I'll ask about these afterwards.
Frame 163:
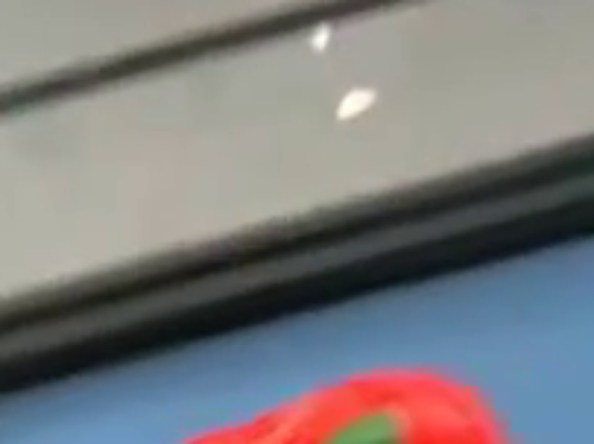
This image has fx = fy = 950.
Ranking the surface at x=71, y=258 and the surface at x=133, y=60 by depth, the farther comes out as the surface at x=133, y=60.
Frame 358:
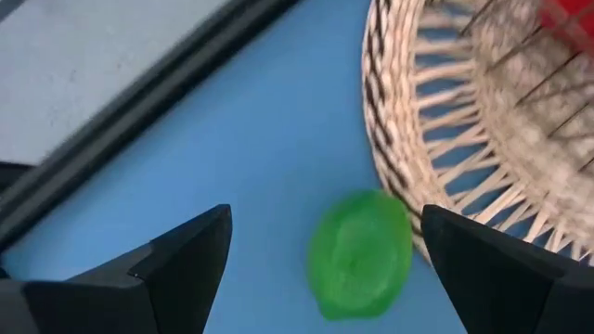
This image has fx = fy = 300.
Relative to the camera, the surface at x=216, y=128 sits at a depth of 0.17 m.
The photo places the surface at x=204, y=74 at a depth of 0.17 m.
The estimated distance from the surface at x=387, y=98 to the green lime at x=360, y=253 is 0.09 m.
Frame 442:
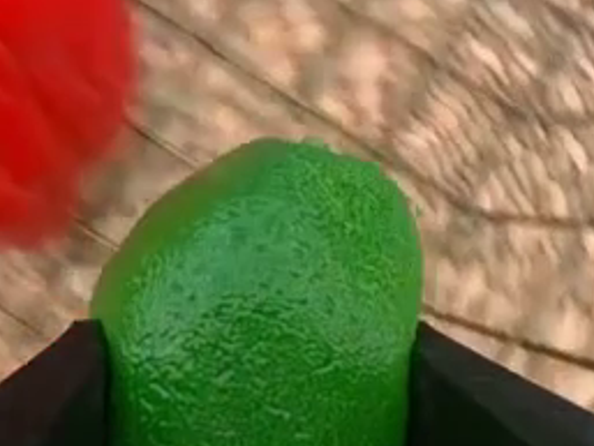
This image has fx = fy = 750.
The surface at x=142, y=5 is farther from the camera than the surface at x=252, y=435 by 0.10 m.
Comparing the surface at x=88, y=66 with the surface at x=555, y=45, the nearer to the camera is the surface at x=88, y=66.
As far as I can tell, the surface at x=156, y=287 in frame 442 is 0.09 m from the camera.
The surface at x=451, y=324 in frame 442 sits 0.19 m from the camera.
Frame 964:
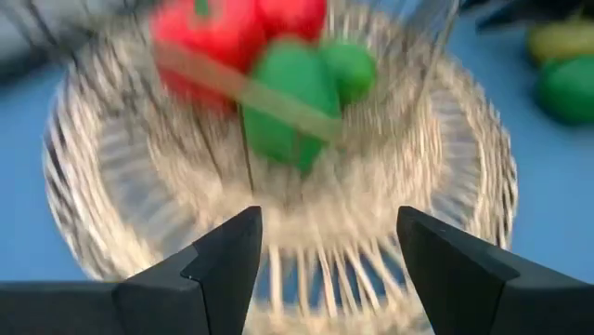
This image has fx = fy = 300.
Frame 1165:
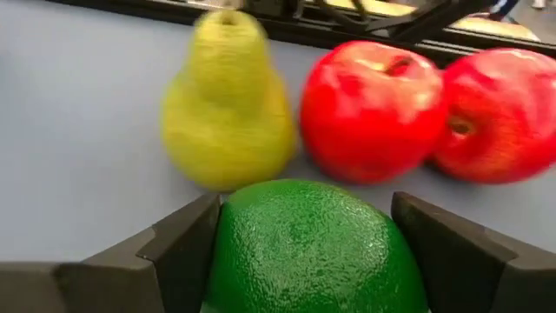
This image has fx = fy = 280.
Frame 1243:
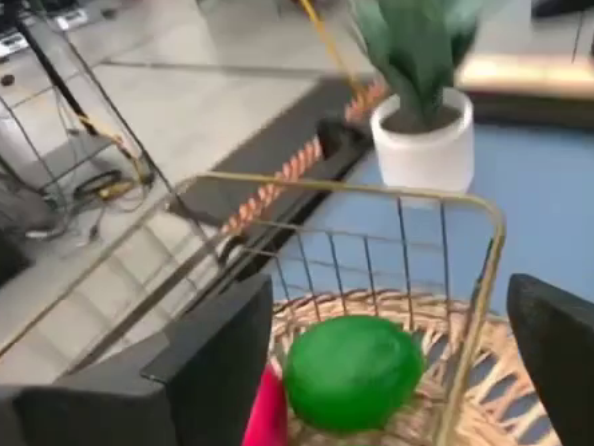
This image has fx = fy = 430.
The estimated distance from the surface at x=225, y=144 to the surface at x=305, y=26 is 1.84 m.
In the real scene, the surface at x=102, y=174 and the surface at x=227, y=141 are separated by 0.74 m, point to point.
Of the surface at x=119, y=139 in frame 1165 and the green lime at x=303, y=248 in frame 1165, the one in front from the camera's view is the green lime at x=303, y=248 in frame 1165.
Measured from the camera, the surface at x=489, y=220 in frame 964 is 0.23 m away.
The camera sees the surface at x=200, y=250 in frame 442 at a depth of 0.09 m.
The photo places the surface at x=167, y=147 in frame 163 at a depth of 1.43 m.
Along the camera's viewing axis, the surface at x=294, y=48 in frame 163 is 1.55 m out.
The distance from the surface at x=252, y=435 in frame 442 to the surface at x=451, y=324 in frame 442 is 0.11 m.
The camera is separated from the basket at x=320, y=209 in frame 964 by 0.21 m.
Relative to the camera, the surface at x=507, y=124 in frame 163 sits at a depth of 1.39 m.
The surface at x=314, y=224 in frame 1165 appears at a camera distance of 0.08 m.
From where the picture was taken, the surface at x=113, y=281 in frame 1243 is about 1.86 m away.
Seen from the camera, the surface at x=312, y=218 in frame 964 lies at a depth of 0.21 m.
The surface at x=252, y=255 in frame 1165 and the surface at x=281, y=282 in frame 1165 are 0.01 m apart.
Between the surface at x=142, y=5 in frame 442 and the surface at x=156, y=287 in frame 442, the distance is 0.11 m.
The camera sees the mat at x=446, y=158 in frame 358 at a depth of 0.17 m.
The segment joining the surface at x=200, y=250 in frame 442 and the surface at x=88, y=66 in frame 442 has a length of 0.05 m.
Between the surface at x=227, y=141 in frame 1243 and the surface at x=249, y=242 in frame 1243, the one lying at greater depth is the surface at x=227, y=141 in frame 1243.
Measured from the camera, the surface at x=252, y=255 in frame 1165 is 0.07 m away.
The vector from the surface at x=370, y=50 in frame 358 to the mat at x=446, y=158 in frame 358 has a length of 0.08 m.
